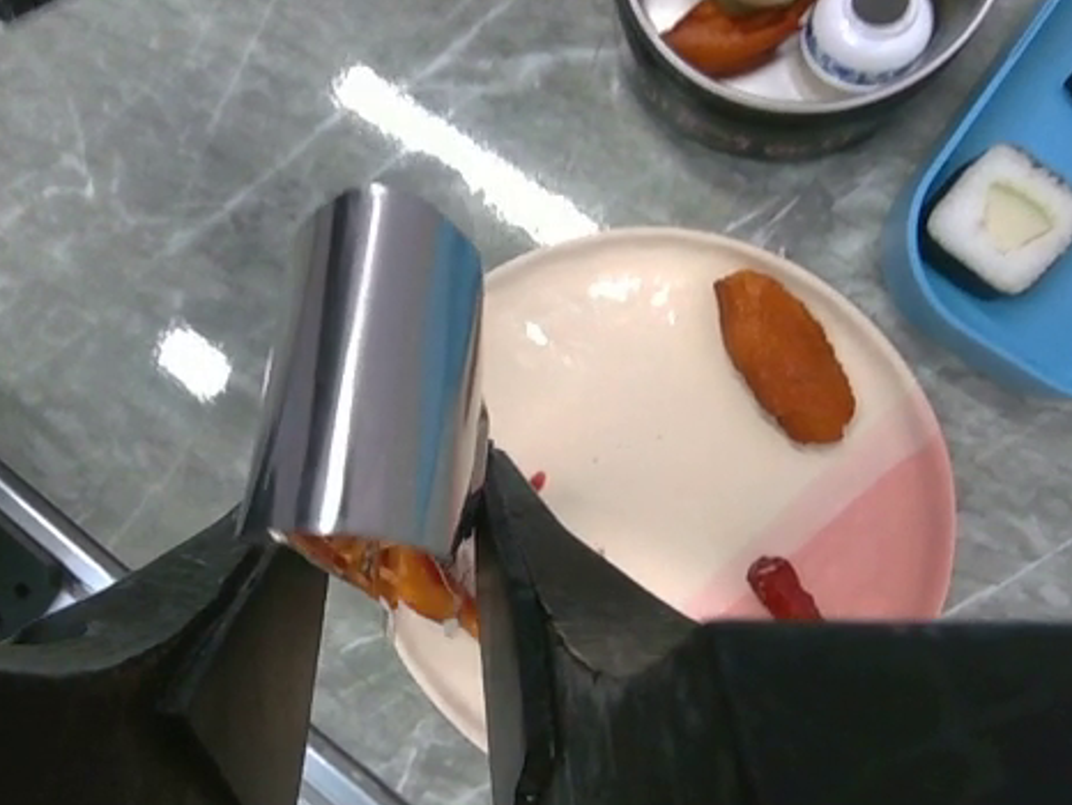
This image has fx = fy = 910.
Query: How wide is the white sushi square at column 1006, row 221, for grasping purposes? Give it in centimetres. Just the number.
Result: 4.0
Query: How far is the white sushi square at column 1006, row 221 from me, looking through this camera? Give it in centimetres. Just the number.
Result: 29.7
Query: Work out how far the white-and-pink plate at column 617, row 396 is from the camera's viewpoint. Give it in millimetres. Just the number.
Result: 337
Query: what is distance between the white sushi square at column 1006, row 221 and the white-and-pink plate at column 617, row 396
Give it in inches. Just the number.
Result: 5.5
